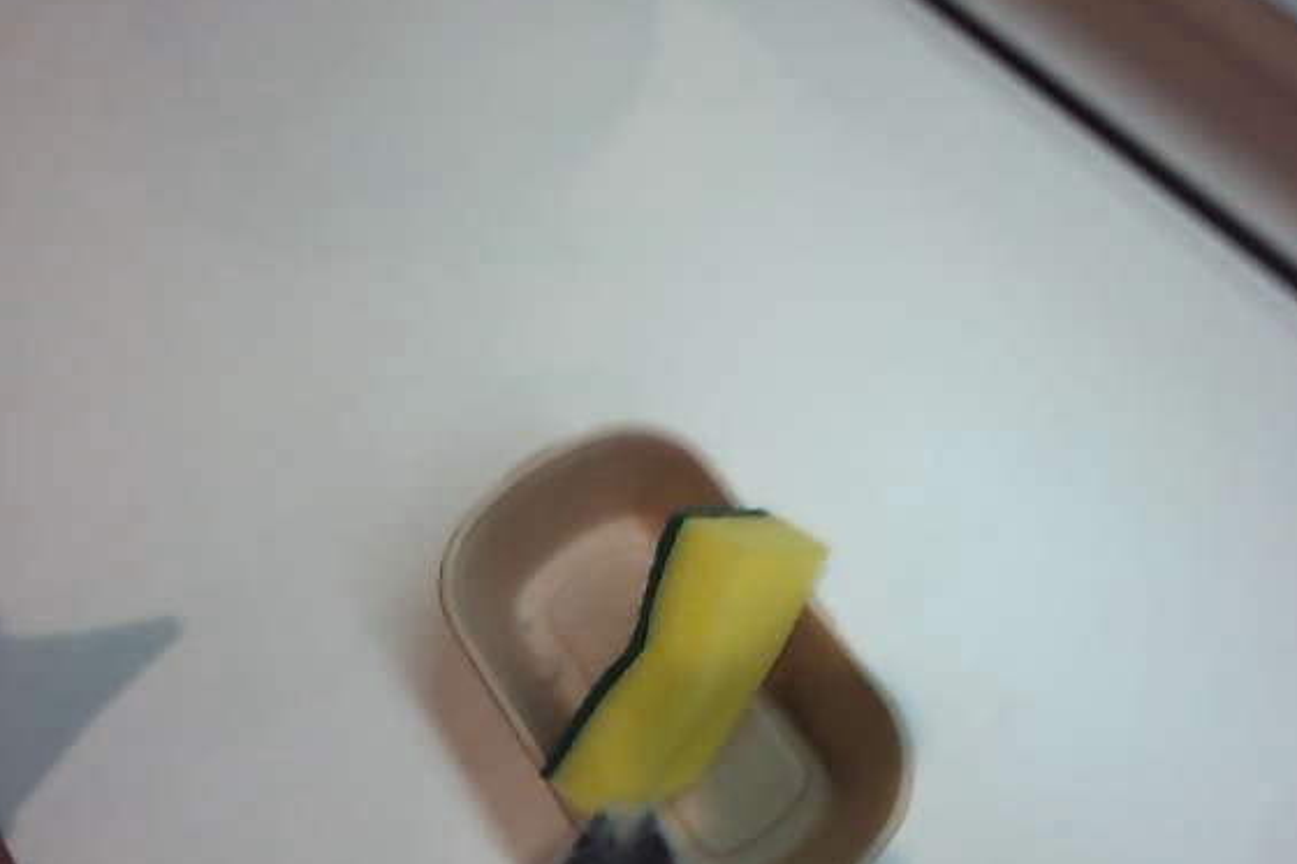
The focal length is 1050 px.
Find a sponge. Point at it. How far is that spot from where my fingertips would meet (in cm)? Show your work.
Where the fingertips would meet: at (616, 837), depth ≈ 9.6 cm
Sponge: at (730, 570), depth ≈ 32.2 cm
Forward = object depth − fingertip depth = 32.2 − 9.6 = 22.6 cm
Right of the fingertips ≈ 1.4 cm
Down from the fingertips ≈ 0.7 cm
Straight-line distance = √(forward² + right² + down²) = √(22.6² + 1.4² + 0.7²) = 22.7 cm
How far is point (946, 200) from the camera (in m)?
0.51
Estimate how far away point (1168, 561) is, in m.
0.43
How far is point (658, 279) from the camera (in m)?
0.50
